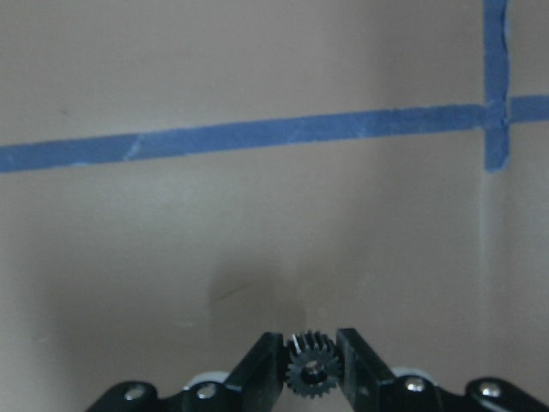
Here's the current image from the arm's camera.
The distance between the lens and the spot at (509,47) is 0.15 m.
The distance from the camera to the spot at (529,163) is 0.16 m.
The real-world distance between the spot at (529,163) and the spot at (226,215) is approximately 0.12 m.
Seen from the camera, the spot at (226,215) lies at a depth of 0.16 m.
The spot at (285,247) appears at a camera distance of 0.16 m.
